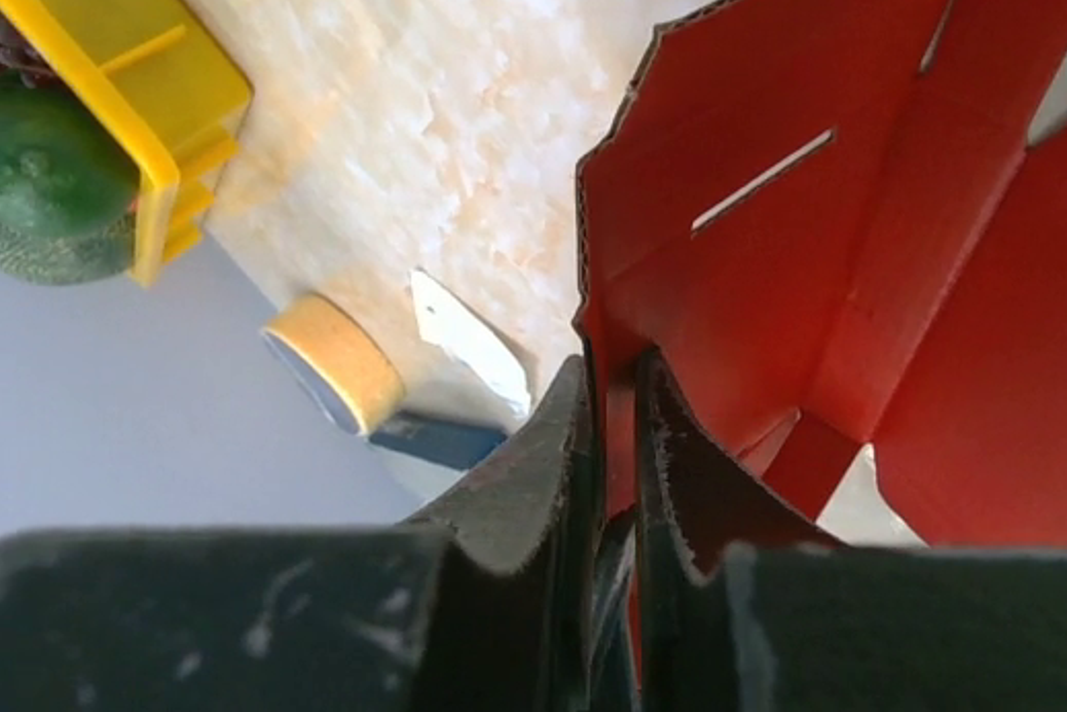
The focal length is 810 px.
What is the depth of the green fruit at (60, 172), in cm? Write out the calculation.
Real size ≈ 6.1 cm
Edge pixels: (60, 93), (60, 237)
Size in pixels = 237 - 93 = 144 px
Distance from the camera = focal length · real size / size in pixels = 810 · 6.1 / 144 = 34.3 cm
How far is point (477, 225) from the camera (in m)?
0.314
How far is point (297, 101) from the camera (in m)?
0.354
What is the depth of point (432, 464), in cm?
48.6
